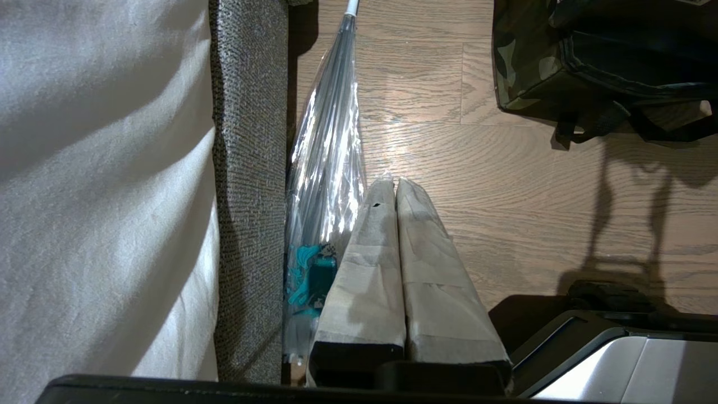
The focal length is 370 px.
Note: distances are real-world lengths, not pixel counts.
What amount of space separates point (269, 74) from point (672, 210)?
64.4 cm

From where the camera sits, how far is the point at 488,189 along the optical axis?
590mm

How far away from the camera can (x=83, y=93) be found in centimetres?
14.3

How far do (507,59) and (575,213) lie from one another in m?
0.267

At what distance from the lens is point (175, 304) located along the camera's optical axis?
214 mm

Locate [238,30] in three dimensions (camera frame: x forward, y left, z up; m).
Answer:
(0.296, 0.097, 0.143)

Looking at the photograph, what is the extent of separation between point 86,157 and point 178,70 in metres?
0.087

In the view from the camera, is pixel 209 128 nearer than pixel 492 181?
Yes

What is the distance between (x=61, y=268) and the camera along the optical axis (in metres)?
0.139

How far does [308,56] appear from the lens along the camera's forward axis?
0.596 meters

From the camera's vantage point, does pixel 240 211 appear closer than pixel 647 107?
Yes

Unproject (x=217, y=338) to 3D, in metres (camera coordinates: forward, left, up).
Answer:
(0.277, 0.106, -0.100)

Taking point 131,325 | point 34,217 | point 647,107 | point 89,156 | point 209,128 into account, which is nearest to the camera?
point 34,217

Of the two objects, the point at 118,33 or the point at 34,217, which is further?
the point at 118,33

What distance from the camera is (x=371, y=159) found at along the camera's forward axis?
597 mm

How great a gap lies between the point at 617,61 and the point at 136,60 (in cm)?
49.6

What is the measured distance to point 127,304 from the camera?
6.71 inches

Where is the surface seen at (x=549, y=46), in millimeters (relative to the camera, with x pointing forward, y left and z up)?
(439, -232, 194)

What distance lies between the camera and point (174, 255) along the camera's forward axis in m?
0.210

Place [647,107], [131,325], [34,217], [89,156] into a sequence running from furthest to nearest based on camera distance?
[647,107]
[131,325]
[89,156]
[34,217]

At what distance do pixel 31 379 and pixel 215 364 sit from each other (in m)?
0.156

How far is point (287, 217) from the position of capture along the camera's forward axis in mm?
530

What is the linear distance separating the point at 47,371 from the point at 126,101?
0.114 meters
